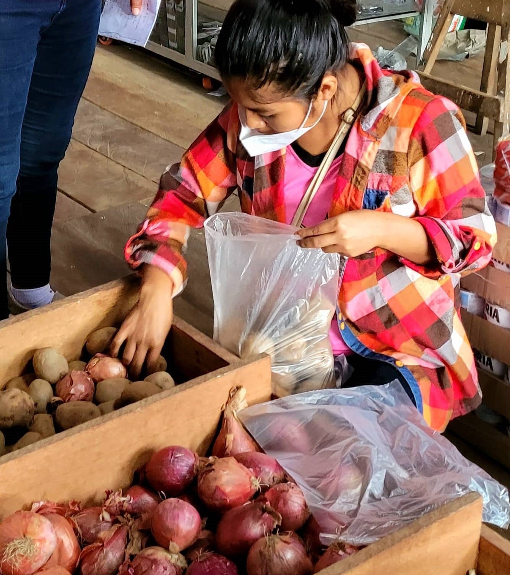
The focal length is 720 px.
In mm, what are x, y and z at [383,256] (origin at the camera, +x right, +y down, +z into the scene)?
(182, -45, 1023)

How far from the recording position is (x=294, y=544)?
0.71 m

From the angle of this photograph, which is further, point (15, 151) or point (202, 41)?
point (202, 41)

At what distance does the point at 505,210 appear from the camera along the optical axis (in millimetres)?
1233

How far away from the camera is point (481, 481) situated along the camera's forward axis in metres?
0.79

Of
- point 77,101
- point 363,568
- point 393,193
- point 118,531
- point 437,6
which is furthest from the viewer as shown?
point 437,6

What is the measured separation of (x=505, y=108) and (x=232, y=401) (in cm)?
136

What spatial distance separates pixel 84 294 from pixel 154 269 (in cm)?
11

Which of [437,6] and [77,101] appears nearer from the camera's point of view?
[77,101]

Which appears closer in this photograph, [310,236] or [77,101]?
[310,236]

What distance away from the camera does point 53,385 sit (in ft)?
3.25

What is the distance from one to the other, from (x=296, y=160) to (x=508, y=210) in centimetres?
41

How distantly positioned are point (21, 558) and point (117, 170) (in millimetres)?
1864

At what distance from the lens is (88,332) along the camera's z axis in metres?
1.08

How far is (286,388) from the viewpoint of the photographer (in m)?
1.01

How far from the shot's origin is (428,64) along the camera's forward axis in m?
2.11

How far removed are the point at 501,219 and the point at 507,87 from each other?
0.81m

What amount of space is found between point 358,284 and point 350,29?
108 inches

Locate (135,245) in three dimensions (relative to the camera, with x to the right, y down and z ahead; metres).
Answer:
(-0.18, -0.06, 1.09)

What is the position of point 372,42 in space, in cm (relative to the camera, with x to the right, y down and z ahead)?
(56, -116, 342)

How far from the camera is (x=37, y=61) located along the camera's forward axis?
1.25 m

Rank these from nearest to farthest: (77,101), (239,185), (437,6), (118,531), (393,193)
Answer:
1. (118,531)
2. (393,193)
3. (239,185)
4. (77,101)
5. (437,6)

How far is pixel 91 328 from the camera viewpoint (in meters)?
1.08
